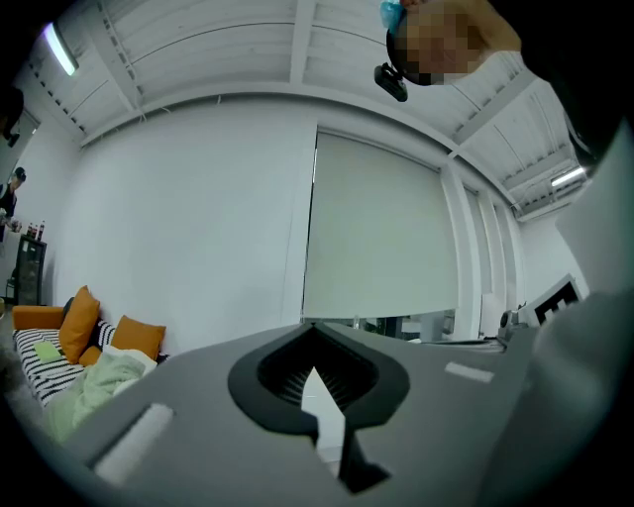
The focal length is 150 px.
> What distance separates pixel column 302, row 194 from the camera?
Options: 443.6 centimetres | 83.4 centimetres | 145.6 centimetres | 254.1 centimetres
83.4 centimetres
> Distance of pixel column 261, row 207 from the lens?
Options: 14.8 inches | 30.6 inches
30.6 inches
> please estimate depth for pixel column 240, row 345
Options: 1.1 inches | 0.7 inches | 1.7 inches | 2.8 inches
2.8 inches
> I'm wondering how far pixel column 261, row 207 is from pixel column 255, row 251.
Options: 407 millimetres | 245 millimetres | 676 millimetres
245 millimetres
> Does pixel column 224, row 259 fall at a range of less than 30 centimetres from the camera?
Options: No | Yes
No
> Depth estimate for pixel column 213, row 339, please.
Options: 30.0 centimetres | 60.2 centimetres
60.2 centimetres
